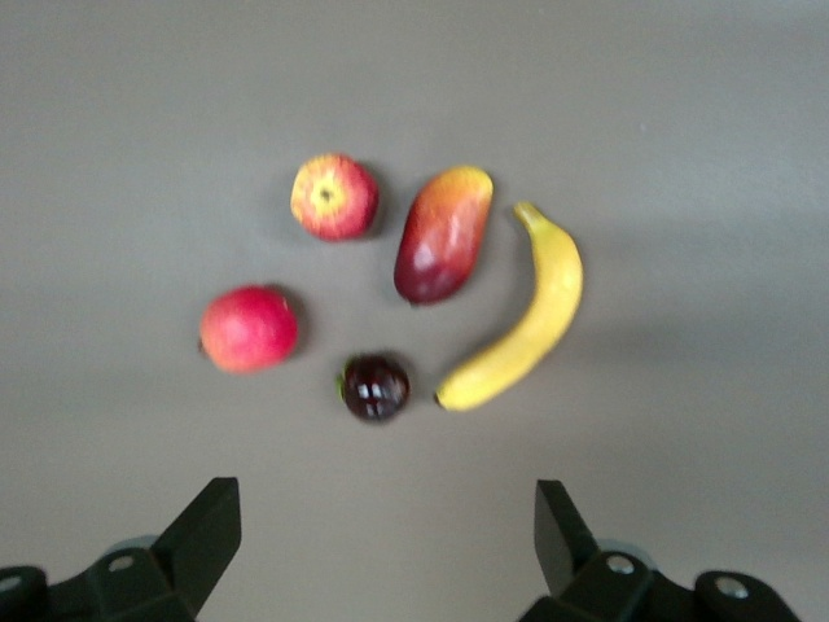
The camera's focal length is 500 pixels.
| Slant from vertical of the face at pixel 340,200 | 83° |
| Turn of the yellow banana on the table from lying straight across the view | 68° |
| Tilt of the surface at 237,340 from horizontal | 14° |
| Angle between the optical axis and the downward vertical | 9° |
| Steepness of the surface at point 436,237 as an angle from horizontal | 4° |
